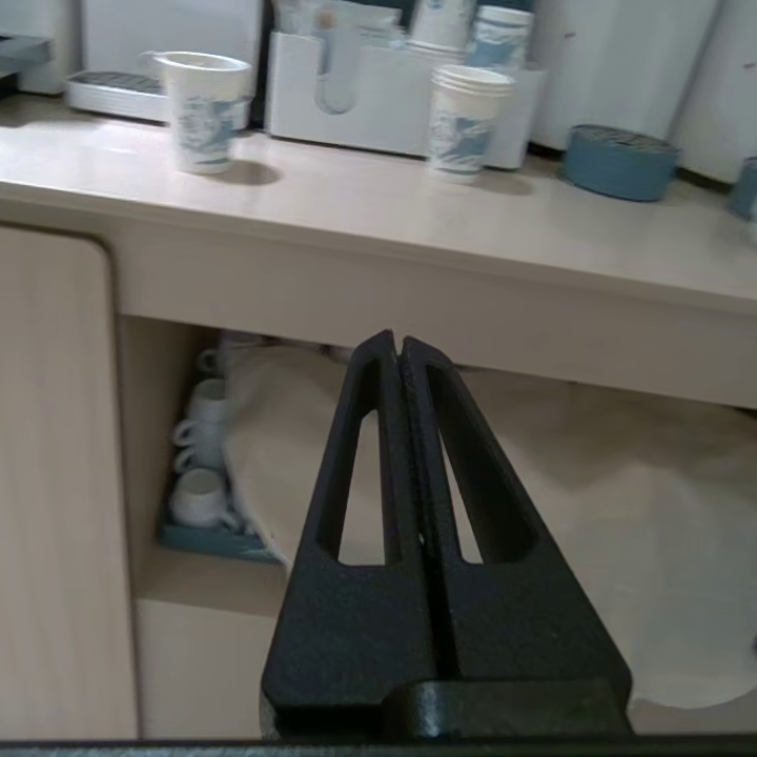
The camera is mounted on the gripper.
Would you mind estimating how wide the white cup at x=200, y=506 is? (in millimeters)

It's about 71 mm across.

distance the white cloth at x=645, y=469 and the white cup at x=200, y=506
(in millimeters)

Close to 534 mm.

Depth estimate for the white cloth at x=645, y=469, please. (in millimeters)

I'd say 802 mm.

